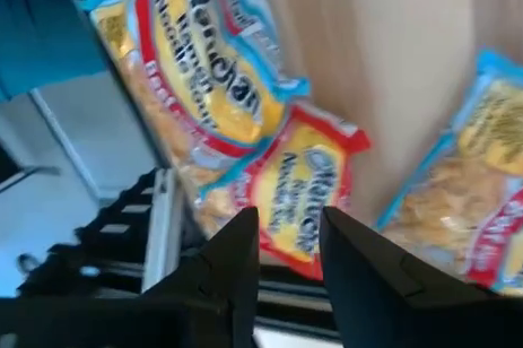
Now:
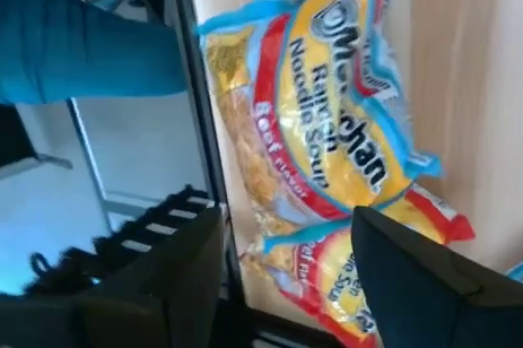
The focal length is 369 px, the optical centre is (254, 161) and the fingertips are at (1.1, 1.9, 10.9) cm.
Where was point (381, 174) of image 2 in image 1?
[257, 104]
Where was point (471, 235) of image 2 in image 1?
[367, 145]
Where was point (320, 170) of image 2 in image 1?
[206, 112]
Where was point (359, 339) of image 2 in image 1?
[310, 264]
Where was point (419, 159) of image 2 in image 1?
[287, 83]
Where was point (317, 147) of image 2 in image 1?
[199, 92]
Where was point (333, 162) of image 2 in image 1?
[214, 102]
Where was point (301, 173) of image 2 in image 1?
[194, 119]
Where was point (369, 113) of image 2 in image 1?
[238, 50]
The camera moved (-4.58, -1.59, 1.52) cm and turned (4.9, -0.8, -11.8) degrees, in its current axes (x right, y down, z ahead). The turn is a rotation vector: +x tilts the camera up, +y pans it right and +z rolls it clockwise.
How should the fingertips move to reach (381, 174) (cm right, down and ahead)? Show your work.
In image 1: (257, 104)
Lens distortion: small
Without the rotation = (257, 104) rotated by (-4.9, 0.8, 11.8) degrees = (270, 138)
Disparity in x = 270 - 381 = -111 px
Pixels from centre = 270 - 254 = 16 px
Depth = (focal length * move right - pixels from centre * move ahead) / disparity = (369 * (-4.58) - 16 * 1.52) / (-111) = (-1690.02 - 24.32) / (-111) = -1714.34 / (-111) = 15.4 cm
Right of the camera = (x - centre x) * depth / focal length = (381 - 254) * 15.4 / 369 = 5.3 cm
Down from the camera = (y - centre y) * depth / focal length = (174 - 161) * 15.4 / 369 = 0.5 cm
From the fingertips = (right, down, depth) - fingertips = (5.3, 0.5, 15.4) - (1.1, 1.9, 10.9) = (4.2, -1.4, 4.5) cm
Between the fingers? no
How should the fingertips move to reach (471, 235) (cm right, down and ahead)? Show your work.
In image 1: (367, 145)
Lens distortion: small
Without the rotation = (367, 145) rotated by (-4.9, 0.8, 11.8) degrees = (371, 201)
Disparity in x = 371 - 471 = -100 px
Pixels from centre = 371 - 254 = 117 px
Depth = (focal length * move right - pixels from centre * move ahead) / disparity = (369 * (-4.58) - 117 * 1.52) / (-100) = (-1690.02 - 177.84) / (-100) = -1867.86 / (-100) = 18.7 cm
Right of the camera = (x - centre x) * depth / focal length = (471 - 254) * 18.7 / 369 = 11.0 cm
Down from the camera = (y - centre y) * depth / focal length = (235 - 161) * 18.7 / 369 = 3.8 cm
From the fingertips = (right, down, depth) - fingertips = (11.0, 3.8, 18.7) - (1.1, 1.9, 10.9) = (9.9, 1.9, 7.8) cm
Between the fingers? no
